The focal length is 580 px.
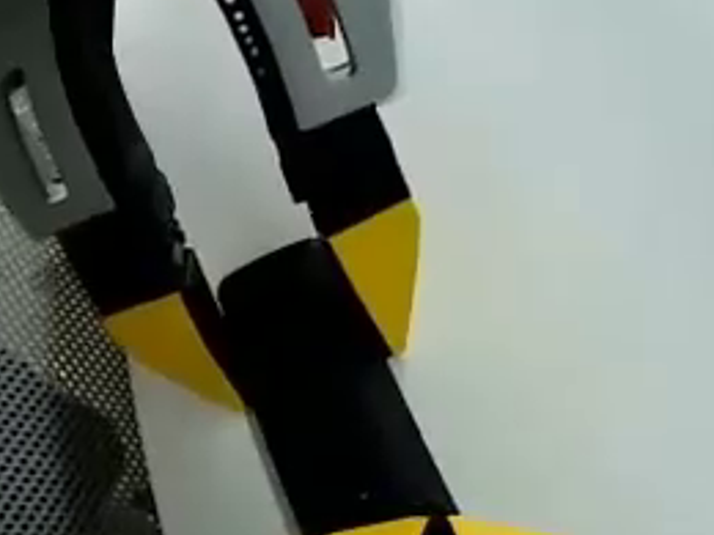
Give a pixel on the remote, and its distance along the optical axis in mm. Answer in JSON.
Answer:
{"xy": [347, 410], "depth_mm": 139}

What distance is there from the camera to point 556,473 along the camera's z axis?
0.134 meters

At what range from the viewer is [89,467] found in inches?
6.32

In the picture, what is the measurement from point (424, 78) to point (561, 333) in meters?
0.105

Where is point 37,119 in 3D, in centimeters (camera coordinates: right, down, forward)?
(-6.2, -2.7, 9.6)

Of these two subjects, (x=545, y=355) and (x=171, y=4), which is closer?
(x=545, y=355)

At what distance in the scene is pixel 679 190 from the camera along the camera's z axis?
16.3cm

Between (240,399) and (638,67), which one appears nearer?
(240,399)

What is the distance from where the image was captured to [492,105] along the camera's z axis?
7.47 inches

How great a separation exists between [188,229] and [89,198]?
80 mm

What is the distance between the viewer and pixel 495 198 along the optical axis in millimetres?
173

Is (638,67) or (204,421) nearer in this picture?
(204,421)

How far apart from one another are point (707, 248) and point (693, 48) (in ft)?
0.311

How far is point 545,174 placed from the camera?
17.4cm

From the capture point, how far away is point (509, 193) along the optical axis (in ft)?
0.567

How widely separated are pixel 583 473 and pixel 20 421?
0.171m

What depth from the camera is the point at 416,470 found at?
0.131 m

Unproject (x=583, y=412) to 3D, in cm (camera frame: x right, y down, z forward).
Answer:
(5.8, 3.9, 14.0)
